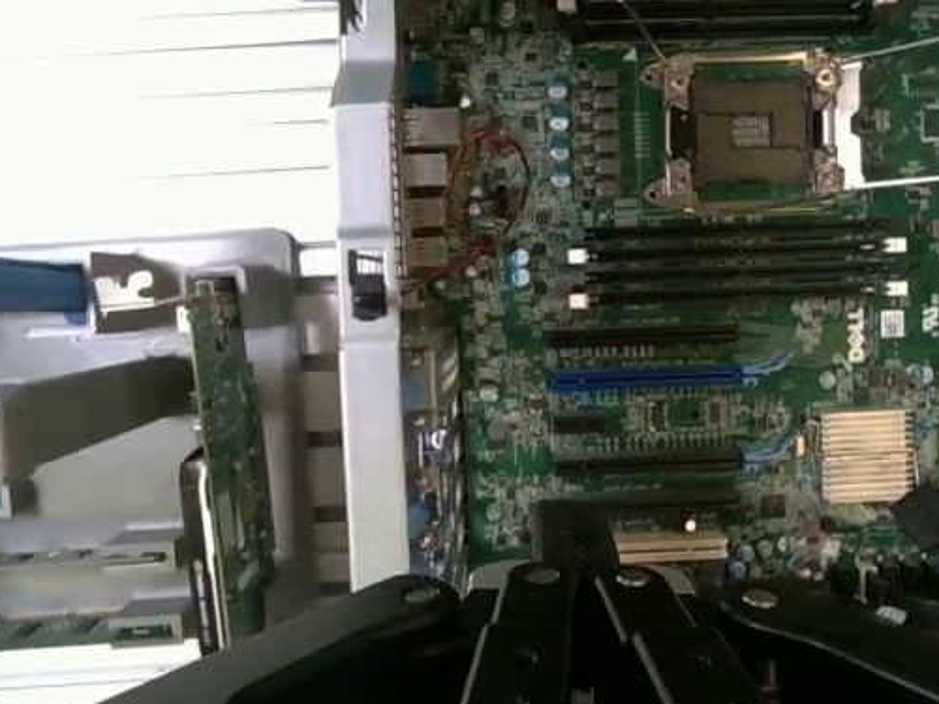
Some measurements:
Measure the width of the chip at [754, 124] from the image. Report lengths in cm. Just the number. 5.6
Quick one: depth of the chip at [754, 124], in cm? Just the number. 35.4
